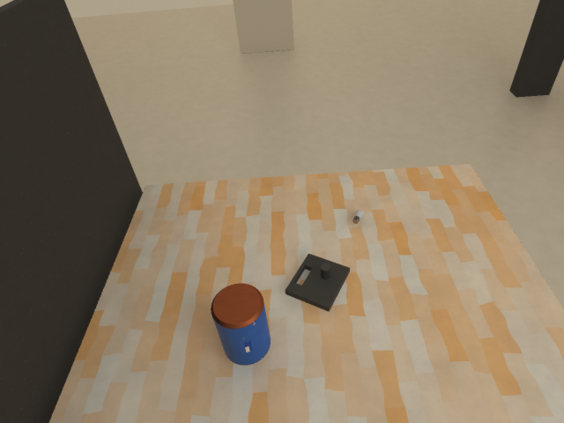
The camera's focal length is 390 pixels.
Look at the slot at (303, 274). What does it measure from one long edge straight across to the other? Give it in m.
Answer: 0.016m
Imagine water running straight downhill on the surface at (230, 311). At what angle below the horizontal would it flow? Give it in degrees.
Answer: 0 deg
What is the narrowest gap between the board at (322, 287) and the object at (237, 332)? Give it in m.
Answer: 0.072m
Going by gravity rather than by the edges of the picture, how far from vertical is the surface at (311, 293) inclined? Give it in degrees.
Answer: 90 deg
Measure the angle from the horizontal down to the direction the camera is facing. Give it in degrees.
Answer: 42 deg
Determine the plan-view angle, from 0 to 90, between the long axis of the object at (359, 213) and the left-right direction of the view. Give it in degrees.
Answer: 62 deg
